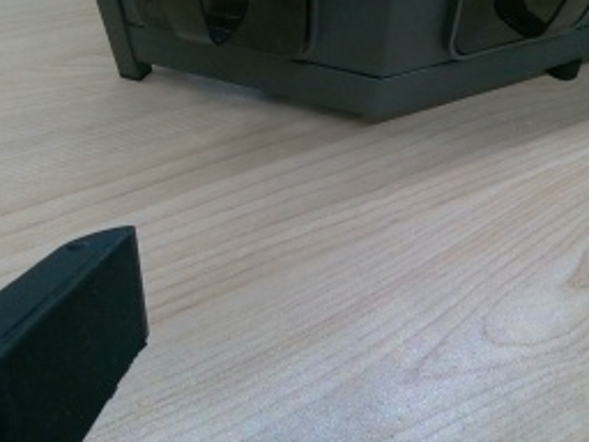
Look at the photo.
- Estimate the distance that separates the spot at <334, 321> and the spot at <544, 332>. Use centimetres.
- 6.5 centimetres.
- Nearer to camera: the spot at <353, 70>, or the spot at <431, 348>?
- The spot at <431, 348>.
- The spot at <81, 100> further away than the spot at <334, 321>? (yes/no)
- Yes.
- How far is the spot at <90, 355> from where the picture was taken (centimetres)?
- 7.5 centimetres.
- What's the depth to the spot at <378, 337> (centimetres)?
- 14.9 centimetres.
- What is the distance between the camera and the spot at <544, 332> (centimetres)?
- 14.9 centimetres.
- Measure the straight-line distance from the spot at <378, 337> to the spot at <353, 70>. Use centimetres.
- 10.2 centimetres.
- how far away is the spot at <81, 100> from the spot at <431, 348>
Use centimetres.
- 18.3 centimetres.
